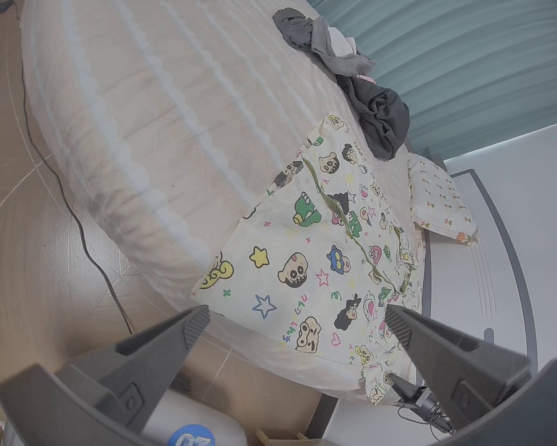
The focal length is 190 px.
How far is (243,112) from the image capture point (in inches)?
8.66

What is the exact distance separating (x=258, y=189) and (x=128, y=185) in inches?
5.20

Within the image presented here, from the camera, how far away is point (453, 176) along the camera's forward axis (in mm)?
1035

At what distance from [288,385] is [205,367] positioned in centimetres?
37.5

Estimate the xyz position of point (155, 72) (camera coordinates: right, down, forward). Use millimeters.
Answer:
(-139, -161, 150)

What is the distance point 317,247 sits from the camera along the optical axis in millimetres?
254

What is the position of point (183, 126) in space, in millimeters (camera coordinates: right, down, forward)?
(-98, -96, 167)

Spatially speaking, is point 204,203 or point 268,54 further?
point 268,54

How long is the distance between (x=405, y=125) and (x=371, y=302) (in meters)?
0.532

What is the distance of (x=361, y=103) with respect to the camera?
0.477 m

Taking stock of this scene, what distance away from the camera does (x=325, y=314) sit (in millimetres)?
240

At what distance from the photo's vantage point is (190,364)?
47.2 centimetres

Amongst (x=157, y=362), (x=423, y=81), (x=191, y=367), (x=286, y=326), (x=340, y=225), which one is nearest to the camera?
(x=157, y=362)

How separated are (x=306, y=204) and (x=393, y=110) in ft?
1.629

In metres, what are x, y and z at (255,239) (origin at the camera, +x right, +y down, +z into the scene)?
(-0.024, 0.017, 0.198)

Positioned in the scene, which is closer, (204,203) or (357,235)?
(204,203)

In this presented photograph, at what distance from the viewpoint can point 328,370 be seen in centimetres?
23.7

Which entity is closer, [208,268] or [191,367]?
[208,268]

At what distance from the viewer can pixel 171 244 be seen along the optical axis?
159 mm

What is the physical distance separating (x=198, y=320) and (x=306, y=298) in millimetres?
162

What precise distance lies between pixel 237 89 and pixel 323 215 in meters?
0.215

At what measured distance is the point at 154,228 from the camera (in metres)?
0.153

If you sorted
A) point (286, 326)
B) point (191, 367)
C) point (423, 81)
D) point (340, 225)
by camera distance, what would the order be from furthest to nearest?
1. point (423, 81)
2. point (191, 367)
3. point (340, 225)
4. point (286, 326)
